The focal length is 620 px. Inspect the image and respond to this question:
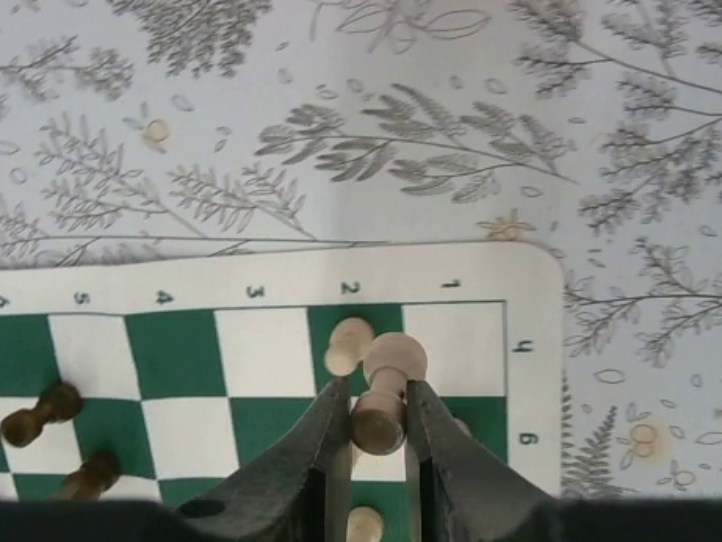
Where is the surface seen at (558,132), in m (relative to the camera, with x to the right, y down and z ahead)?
(0.066, -0.046, 0.208)

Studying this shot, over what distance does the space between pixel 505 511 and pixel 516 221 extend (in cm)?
15.7

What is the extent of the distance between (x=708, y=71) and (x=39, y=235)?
25.1cm

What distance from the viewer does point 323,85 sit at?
0.219 m

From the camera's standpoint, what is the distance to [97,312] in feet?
0.822

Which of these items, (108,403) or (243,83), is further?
(108,403)

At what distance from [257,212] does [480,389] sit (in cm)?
10.7

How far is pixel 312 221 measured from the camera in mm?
229

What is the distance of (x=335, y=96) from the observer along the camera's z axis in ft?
0.717

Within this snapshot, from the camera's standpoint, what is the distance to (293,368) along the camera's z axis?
241 millimetres

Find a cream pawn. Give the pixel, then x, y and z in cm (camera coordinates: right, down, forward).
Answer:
(387, 384), at (0.7, 2.8, 14.8)

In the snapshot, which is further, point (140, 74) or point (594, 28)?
point (140, 74)

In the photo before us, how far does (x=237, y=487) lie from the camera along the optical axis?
83 mm

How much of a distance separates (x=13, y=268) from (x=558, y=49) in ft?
0.738

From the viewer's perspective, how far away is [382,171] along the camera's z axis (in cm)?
22.1

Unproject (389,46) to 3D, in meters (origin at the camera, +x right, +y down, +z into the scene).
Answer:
(0.010, -0.075, 0.212)

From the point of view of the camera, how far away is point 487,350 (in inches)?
8.89

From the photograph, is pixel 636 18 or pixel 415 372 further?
pixel 636 18
